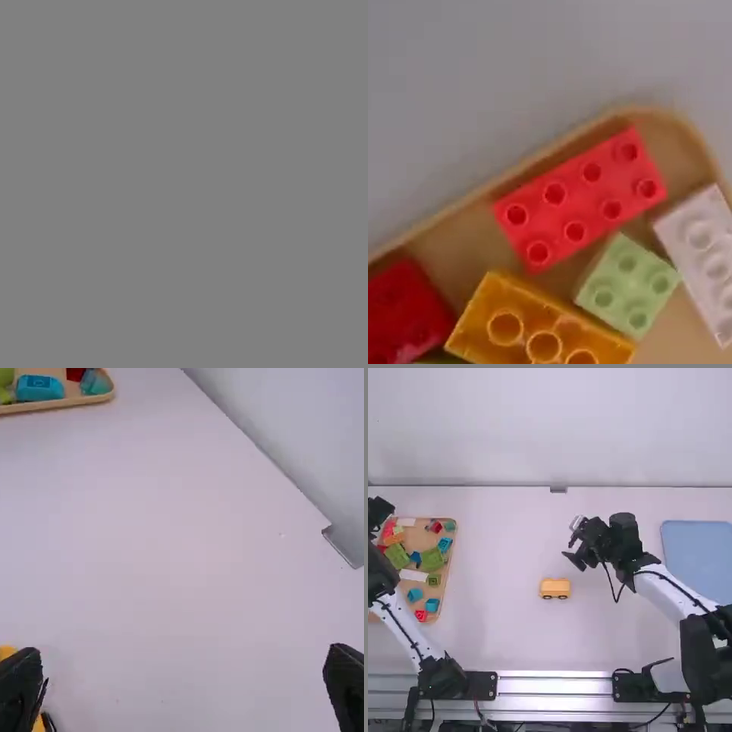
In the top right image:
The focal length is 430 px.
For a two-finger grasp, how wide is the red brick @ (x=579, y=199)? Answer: ~1.2 inches
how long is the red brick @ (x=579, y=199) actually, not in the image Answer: ~2.5 inches
